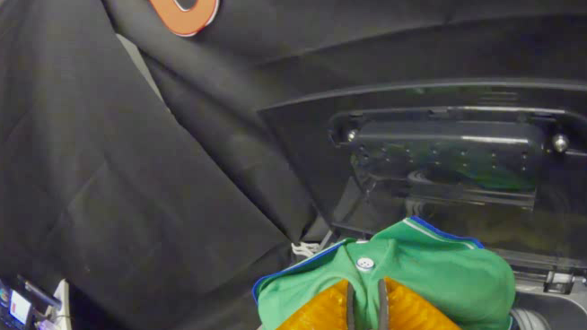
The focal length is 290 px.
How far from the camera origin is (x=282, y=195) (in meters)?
1.109

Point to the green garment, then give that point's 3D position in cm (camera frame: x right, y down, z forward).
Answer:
(434, 271), at (7.2, 6.6, 13.0)

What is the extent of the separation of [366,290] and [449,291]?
0.042 m

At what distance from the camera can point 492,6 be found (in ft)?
0.960

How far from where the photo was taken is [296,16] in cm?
50.9

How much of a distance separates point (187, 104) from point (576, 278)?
1087mm

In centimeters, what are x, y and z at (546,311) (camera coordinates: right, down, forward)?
(24.0, 17.9, 16.8)

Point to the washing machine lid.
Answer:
(470, 163)

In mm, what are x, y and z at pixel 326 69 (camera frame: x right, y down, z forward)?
(61, -232, 581)

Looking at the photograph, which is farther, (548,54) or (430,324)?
(548,54)

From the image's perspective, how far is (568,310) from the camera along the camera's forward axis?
0.141 meters

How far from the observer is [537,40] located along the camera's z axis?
286 mm

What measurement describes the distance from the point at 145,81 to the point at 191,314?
1.209 meters

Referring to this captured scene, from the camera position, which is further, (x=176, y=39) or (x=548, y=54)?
(x=176, y=39)

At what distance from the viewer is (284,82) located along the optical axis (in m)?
0.669

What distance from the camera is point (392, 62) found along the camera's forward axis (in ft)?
1.583

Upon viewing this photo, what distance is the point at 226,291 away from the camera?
1250mm

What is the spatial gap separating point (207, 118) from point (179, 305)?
39.39 inches

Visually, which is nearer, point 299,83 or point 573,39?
point 573,39
